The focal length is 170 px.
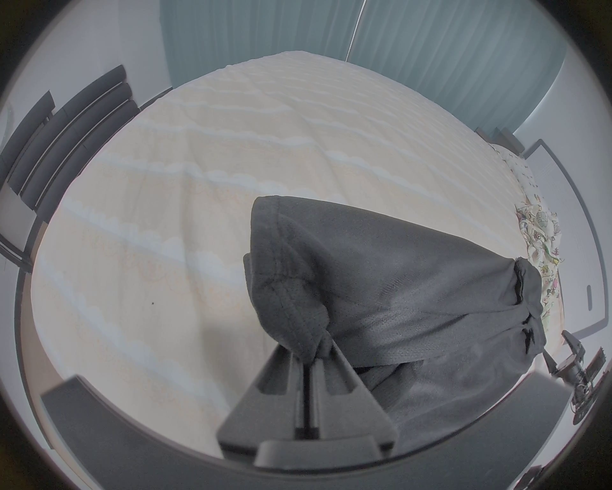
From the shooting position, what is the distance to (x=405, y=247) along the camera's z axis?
0.13 meters

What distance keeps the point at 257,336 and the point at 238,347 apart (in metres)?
0.01

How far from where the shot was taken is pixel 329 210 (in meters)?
0.12

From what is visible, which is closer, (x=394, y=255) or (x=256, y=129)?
(x=394, y=255)

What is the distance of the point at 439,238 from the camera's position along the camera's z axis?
13.8 cm

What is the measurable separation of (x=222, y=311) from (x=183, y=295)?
0.093 feet

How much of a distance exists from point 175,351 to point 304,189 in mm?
155

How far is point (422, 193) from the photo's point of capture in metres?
0.18

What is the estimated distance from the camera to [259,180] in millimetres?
139

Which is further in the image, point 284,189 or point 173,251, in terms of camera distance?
point 284,189

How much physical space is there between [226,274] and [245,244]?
25 millimetres

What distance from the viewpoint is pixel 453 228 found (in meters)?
0.17

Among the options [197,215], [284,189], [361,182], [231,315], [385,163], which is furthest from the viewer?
[385,163]

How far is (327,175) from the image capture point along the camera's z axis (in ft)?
0.50

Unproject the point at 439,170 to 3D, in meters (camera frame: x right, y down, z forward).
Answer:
(0.227, -0.126, 0.217)

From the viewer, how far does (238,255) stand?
0.11 metres

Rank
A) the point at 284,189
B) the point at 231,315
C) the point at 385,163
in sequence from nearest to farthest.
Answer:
the point at 231,315
the point at 284,189
the point at 385,163

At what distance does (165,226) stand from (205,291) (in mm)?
64

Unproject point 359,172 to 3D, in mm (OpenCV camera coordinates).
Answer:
(59, -78, 165)

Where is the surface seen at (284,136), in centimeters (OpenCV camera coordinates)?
(-2.4, -12.6, 17.1)

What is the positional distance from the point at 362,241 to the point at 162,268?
0.15 metres

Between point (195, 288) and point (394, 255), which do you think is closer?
point (195, 288)

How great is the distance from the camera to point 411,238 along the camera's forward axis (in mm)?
130
